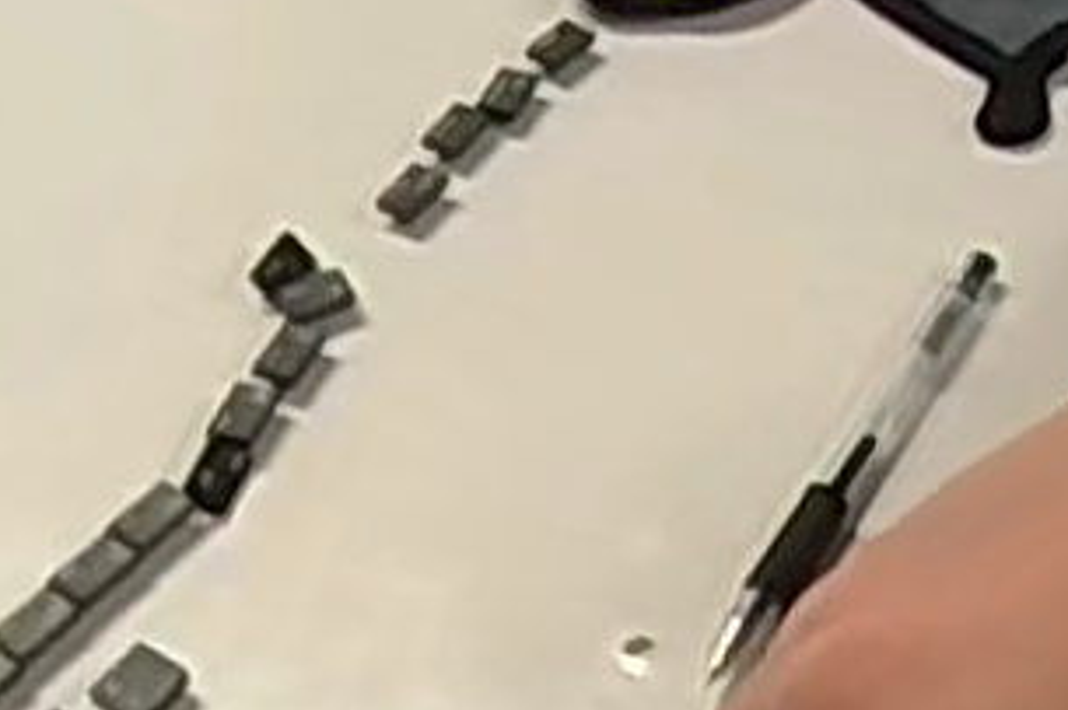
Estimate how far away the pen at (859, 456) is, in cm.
54.5
